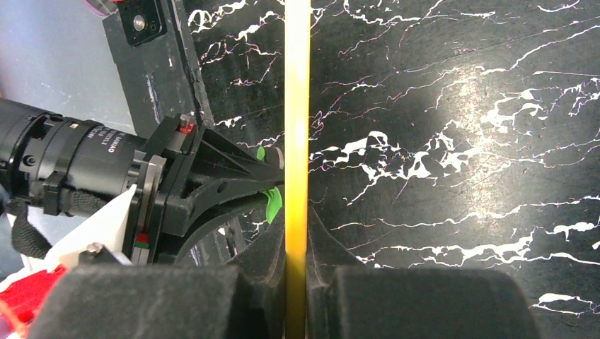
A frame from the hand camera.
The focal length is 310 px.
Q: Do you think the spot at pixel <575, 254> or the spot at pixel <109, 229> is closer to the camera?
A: spot at pixel <109, 229>
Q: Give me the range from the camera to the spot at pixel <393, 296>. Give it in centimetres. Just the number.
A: 3.2
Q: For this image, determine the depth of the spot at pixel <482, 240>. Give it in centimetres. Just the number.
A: 30.6
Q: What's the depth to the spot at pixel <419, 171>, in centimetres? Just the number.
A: 31.7
